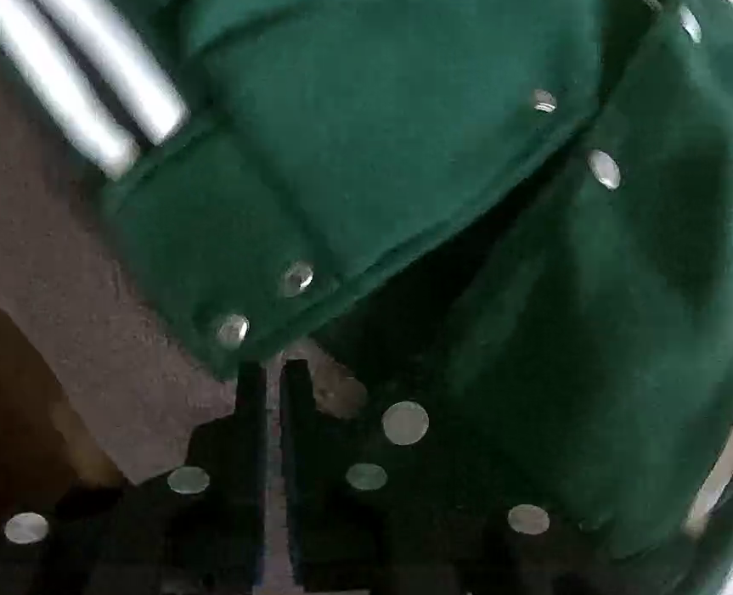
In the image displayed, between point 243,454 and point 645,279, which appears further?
point 645,279

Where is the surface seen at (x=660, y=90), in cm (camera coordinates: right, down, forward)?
(15.0, -9.3, 21.3)

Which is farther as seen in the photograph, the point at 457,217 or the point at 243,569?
the point at 457,217

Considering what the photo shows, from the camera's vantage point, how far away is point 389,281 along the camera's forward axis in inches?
7.78

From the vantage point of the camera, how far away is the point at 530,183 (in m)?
0.21

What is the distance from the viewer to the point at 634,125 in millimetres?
213

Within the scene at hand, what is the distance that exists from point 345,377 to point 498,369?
0.193 ft

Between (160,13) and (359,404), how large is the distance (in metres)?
0.16

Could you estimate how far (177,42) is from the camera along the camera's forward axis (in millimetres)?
148

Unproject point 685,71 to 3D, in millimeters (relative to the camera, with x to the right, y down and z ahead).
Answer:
(169, -104, 211)

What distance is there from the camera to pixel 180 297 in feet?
0.55

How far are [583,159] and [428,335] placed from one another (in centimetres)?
9.8

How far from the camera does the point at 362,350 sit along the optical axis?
0.20 meters

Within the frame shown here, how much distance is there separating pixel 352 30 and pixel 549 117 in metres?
0.09

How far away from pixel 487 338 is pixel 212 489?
0.14m

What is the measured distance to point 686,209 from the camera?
20.3cm

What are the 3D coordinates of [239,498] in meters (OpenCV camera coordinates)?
(-0.018, 0.031, 0.072)

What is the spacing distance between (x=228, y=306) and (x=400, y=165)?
0.249 ft

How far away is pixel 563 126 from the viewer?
201 mm

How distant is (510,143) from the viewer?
19.2cm

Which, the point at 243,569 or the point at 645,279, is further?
the point at 645,279

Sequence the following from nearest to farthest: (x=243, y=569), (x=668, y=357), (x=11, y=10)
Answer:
(x=243, y=569), (x=11, y=10), (x=668, y=357)

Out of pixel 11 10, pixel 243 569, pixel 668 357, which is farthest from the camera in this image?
pixel 668 357
